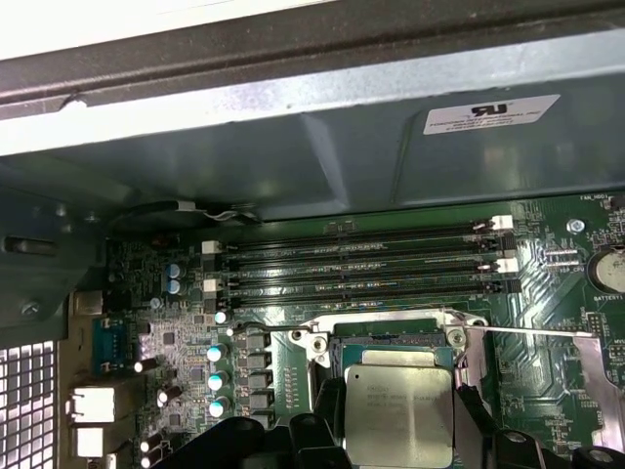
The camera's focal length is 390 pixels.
cpu (x, y) ... (400, 425)
green motherboard pixel ... (547, 322)
